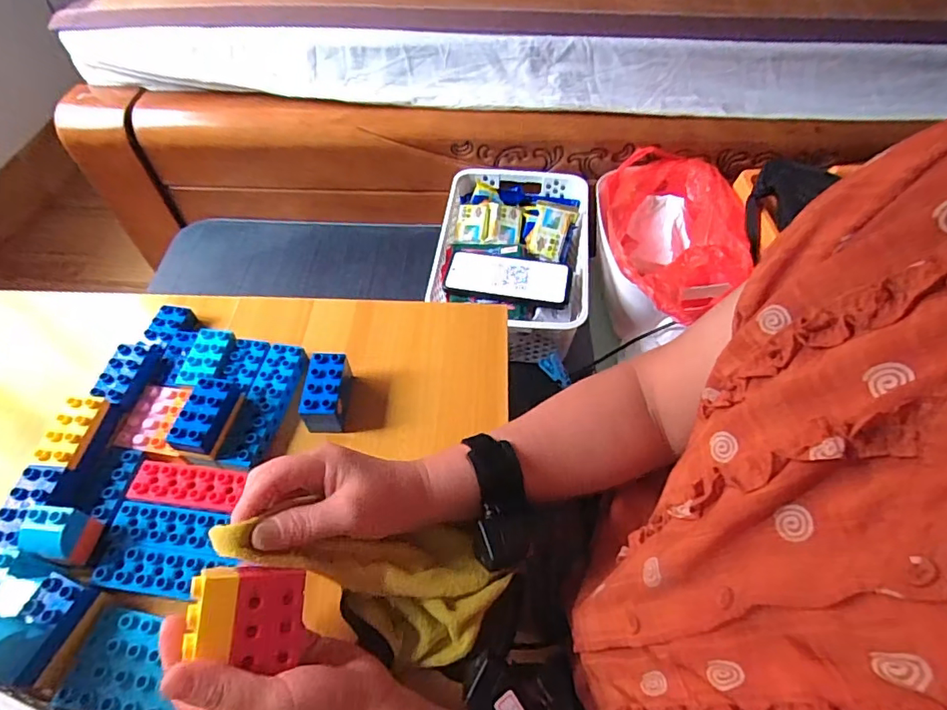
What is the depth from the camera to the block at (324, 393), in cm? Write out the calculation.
Opposite edges: (331, 353), (318, 432)
Physical size across the line of sight: about 7.3 cm
Size in pixels = sqrt((331 - 318)^2 + (432 - 353)^2) = 80 px
Focal length: about 520 px
Distance = focal length * physical size / size in pixels = 520 * 7.3 / 80 = 47.5 cm
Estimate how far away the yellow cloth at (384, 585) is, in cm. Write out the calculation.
Opposite edges: (215, 525), (449, 665)
Physical size across the line of sight: about 18.9 cm
Size in pixels = sqrt((449 - 215)^2 + (665 - 525)^2) = 273 px
Distance = focal length * physical size / size in pixels = 520 * 18.9 / 273 = 36.0 cm
